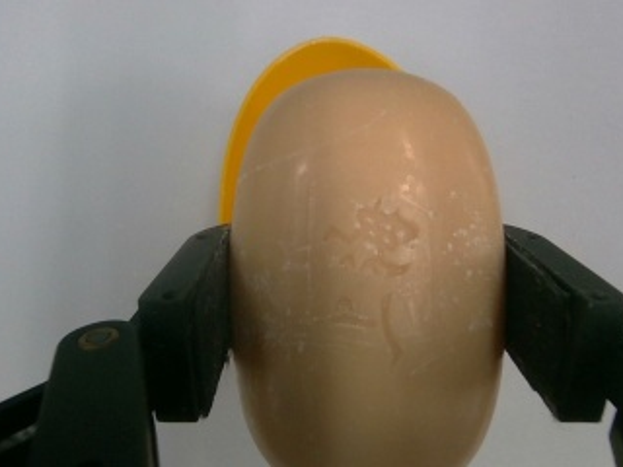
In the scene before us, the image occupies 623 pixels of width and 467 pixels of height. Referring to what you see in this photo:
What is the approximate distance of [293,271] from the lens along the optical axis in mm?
70

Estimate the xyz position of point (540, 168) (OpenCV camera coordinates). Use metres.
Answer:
(0.100, -0.029, 0.180)

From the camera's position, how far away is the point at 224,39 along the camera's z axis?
0.180 metres

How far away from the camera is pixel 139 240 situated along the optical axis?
0.561 ft

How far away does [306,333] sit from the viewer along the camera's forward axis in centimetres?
6.9

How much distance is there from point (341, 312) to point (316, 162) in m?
0.025

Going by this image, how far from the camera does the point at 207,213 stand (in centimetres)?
17.3

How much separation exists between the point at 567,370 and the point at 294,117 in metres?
0.063

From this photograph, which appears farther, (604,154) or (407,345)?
(604,154)

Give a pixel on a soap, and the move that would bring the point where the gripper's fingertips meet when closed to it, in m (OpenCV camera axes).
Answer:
(368, 263), offset (-0.004, -0.002, -0.045)

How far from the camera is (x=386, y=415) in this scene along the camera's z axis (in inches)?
2.72

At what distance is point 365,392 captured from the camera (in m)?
0.068

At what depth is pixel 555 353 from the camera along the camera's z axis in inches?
2.73

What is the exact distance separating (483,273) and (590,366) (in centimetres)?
2.2

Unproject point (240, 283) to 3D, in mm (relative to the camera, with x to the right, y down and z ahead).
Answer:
(-13, 9, 79)

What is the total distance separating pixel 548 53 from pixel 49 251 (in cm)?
22.9

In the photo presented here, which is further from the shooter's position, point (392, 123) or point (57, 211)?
point (57, 211)

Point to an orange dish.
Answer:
[271, 98]
